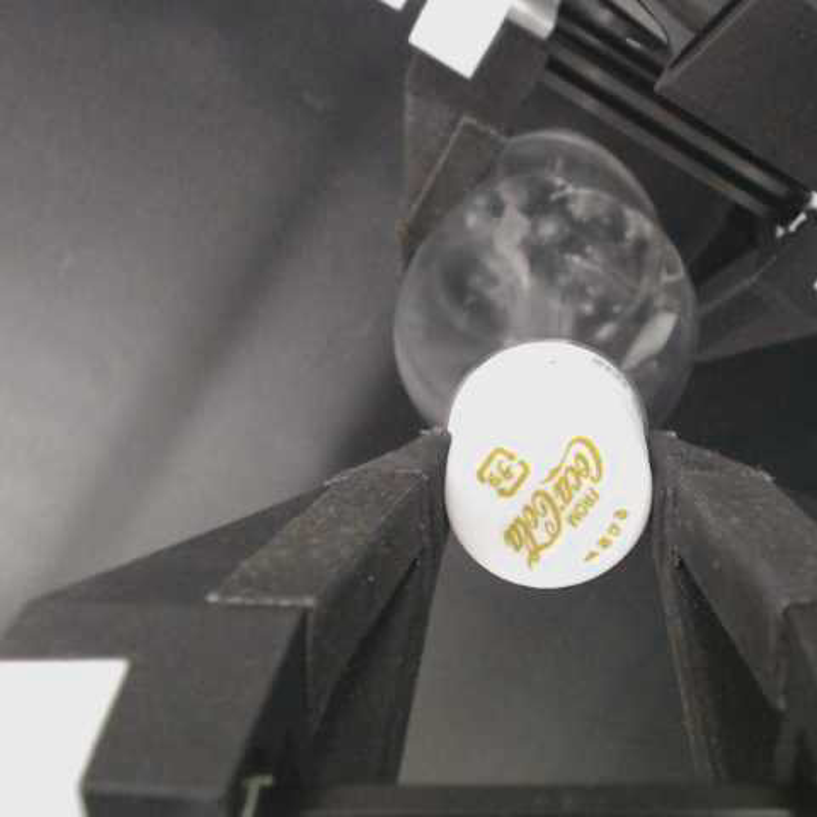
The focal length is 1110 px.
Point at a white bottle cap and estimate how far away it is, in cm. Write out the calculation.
Pixel: (548, 463)
Edges: (548, 341), (548, 588)
Apparent size = 588 - 341 = 247 px
Real size ≈ 3.5 cm
Distance from the camera = focal length × real size / apparent size = 1110 × 3.5 / 247 = 15.7 cm
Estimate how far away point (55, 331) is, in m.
0.360
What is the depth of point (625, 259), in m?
0.209
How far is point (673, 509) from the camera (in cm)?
14.1
